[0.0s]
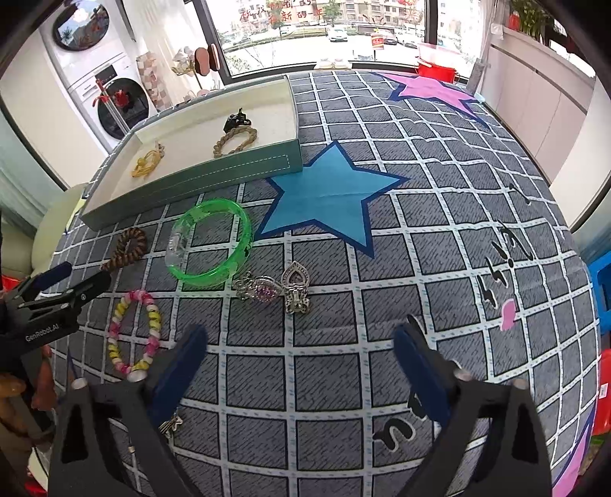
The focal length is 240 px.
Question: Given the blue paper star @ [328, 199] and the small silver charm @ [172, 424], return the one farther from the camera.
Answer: blue paper star

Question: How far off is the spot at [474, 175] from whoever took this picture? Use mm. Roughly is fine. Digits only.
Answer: 172

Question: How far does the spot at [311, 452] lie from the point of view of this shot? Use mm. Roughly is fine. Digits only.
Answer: 100

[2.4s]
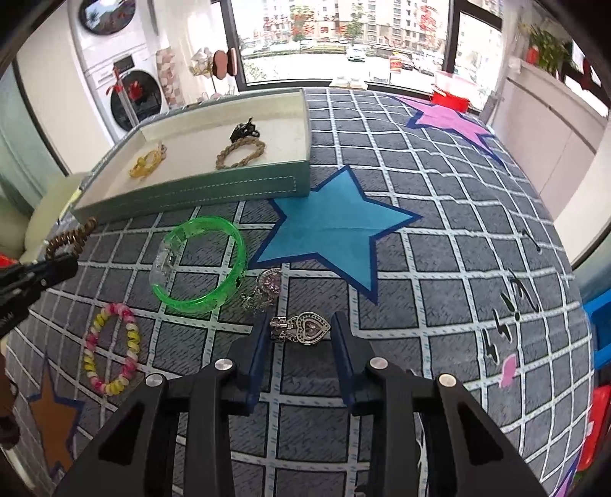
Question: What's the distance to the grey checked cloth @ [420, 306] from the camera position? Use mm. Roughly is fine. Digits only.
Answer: 131

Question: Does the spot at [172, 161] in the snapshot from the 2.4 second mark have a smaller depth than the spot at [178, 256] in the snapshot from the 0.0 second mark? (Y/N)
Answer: N

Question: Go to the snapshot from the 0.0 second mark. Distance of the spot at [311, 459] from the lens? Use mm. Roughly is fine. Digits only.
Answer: 97

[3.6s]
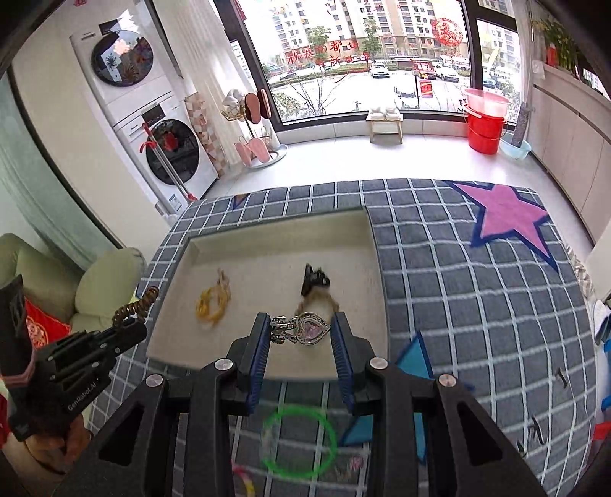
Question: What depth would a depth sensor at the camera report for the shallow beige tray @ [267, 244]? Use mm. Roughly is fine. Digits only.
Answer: 337

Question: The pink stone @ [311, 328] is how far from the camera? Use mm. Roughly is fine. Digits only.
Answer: 127

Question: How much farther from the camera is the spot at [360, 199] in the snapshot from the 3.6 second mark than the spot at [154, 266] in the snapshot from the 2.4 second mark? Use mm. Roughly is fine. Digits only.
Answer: 206

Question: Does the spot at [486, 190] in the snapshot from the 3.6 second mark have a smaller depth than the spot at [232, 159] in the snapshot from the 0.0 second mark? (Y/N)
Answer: N

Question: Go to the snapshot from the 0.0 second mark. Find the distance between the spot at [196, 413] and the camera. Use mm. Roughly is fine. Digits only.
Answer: 117

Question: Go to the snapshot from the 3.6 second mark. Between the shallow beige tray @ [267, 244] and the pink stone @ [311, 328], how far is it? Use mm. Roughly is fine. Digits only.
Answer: 225

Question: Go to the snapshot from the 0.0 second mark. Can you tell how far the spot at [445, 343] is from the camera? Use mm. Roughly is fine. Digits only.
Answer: 116

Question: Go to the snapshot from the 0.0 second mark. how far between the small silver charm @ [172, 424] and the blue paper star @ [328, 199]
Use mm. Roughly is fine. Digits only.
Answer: 204

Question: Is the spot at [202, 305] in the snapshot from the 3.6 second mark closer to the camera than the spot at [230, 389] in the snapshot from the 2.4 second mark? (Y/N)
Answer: N

